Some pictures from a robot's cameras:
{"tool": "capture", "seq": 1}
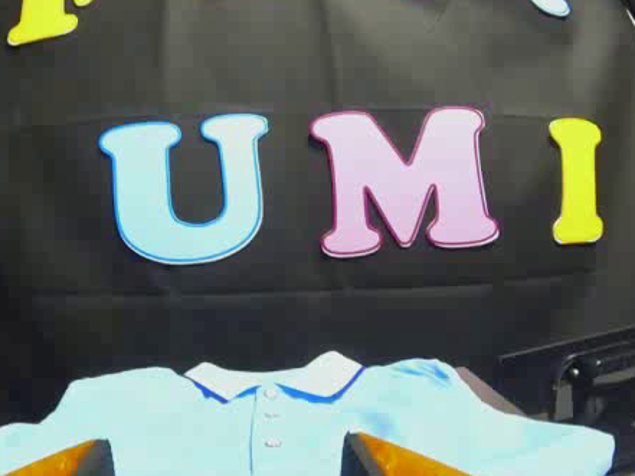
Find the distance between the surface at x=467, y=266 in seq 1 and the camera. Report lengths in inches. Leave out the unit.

36.0

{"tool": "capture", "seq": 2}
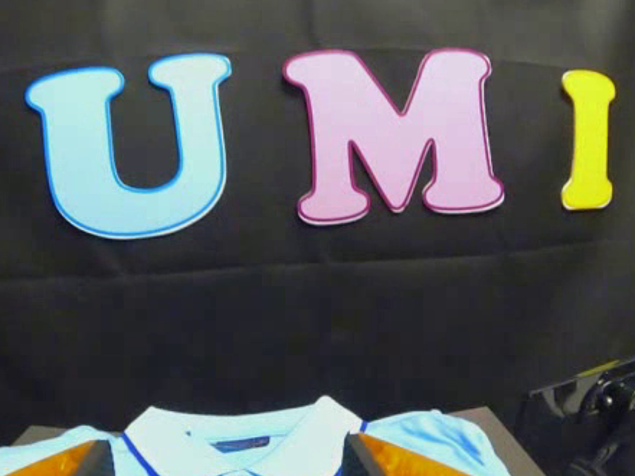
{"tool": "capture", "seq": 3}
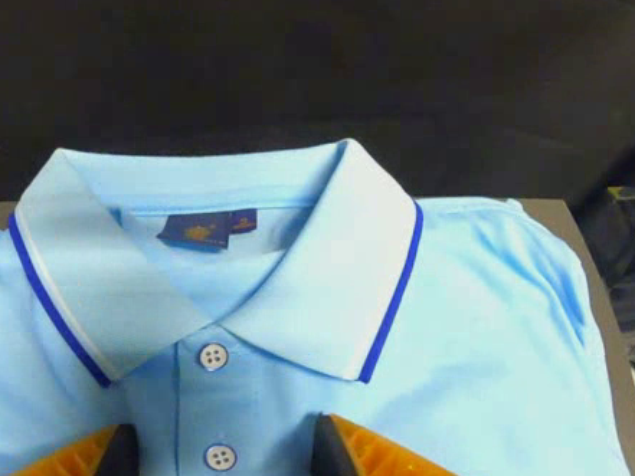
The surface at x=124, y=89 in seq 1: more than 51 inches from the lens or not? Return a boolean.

false

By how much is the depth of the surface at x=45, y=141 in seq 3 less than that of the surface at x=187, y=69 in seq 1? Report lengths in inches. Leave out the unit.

8.8

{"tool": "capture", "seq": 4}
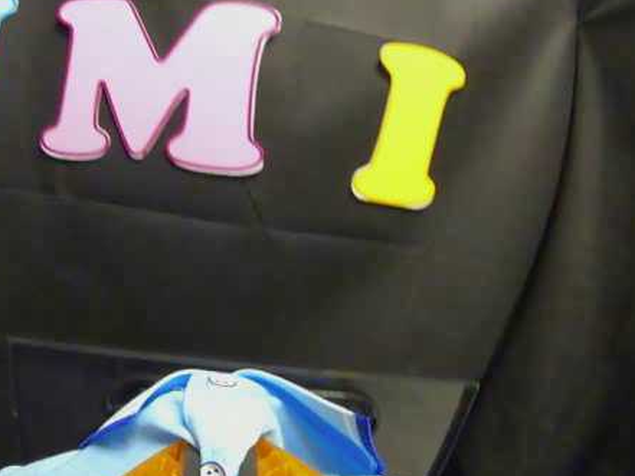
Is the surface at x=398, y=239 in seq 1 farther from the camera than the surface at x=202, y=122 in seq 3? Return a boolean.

true

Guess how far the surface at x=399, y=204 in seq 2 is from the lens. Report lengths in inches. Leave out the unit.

30.2

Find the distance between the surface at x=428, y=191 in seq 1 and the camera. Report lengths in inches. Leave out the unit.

35.9

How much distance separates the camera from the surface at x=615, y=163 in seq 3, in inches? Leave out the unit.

38.1

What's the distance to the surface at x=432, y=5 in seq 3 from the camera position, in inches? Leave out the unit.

22.5

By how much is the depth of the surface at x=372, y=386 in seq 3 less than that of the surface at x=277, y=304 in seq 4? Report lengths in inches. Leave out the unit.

24.4

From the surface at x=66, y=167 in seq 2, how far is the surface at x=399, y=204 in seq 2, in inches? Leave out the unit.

21.6

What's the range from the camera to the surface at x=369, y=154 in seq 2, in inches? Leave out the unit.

29.4

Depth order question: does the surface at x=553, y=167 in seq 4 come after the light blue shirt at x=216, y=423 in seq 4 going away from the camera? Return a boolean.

true

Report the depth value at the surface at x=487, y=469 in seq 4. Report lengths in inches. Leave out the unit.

31.9

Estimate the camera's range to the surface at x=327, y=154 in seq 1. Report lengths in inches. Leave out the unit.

35.2

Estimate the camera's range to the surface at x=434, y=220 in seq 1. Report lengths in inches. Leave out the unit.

35.9

